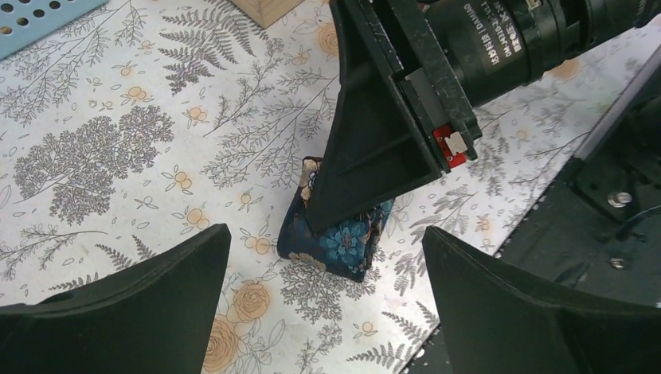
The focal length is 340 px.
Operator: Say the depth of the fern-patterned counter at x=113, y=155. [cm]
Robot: 29.0
